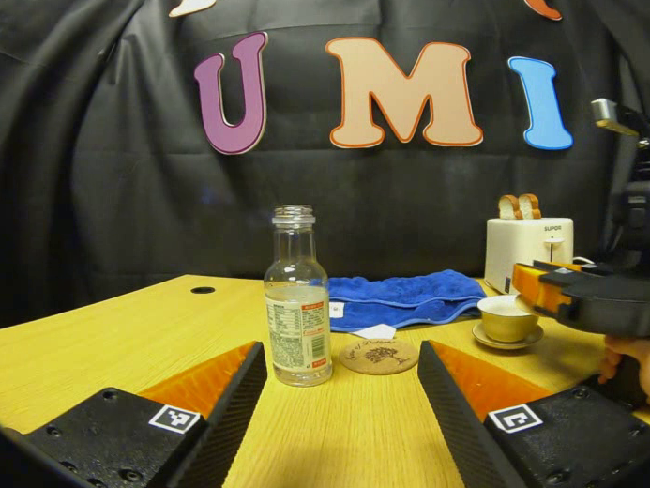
The spot at x=523, y=270 has a depth from the camera of 24.7cm.
From the lens, the spot at x=474, y=86 is about 54.3cm away.
The camera is separated from the spot at x=528, y=146 by 54.7cm.
The spot at x=528, y=146 and the spot at x=474, y=86 are 20.7cm apart.
